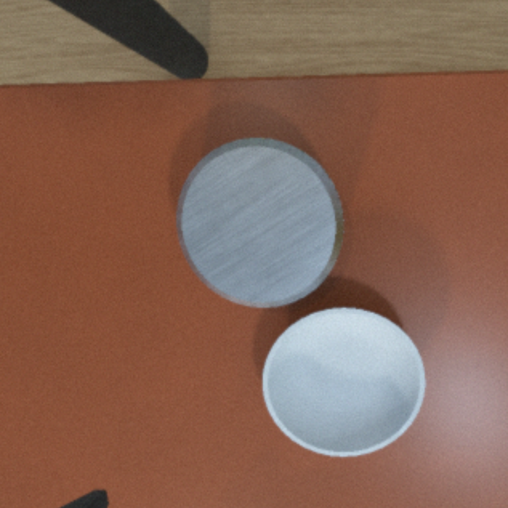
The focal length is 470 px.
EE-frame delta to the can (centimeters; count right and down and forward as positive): -2.8, -5.0, +14.0
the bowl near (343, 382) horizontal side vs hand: right
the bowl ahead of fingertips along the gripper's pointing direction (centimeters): 16.8
